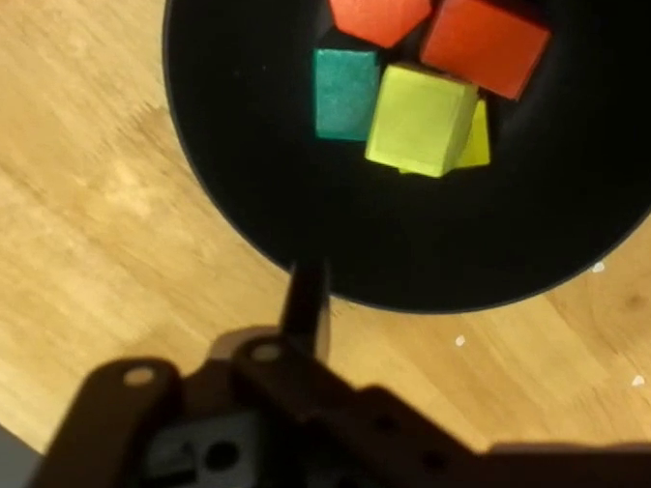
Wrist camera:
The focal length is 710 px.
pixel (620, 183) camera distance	23.9 cm.
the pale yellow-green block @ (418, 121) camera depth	25.1 cm.
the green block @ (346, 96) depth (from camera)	26.0 cm.
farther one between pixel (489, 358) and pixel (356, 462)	Pixel (489, 358).
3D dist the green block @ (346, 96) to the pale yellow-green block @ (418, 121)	2.9 cm.
